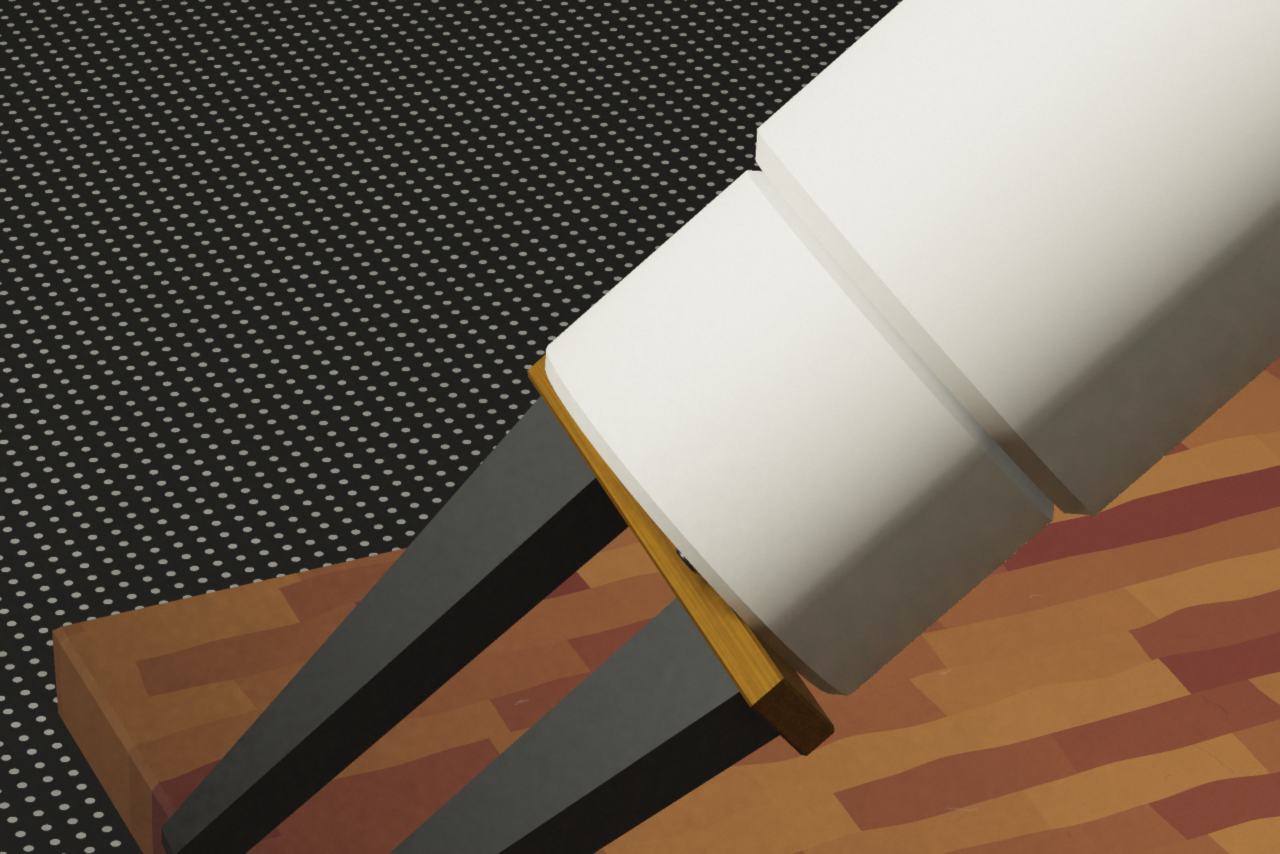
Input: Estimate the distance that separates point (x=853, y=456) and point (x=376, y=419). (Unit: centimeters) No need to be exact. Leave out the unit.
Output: 189
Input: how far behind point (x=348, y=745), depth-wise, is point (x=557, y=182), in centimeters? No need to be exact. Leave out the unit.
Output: 209
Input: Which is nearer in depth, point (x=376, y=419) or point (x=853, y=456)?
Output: point (x=853, y=456)
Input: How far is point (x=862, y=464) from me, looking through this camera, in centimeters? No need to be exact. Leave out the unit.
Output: 58
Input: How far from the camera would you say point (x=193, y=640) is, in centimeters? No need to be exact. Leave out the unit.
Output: 112
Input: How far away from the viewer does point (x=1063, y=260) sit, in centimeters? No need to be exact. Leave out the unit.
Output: 57
